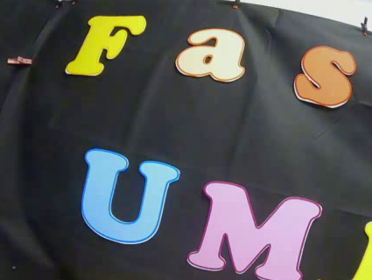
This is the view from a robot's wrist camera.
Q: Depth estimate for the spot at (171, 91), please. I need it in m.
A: 0.94 m.
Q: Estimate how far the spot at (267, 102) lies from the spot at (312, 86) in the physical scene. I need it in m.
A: 0.17 m.
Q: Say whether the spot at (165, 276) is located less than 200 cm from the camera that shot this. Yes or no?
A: Yes.
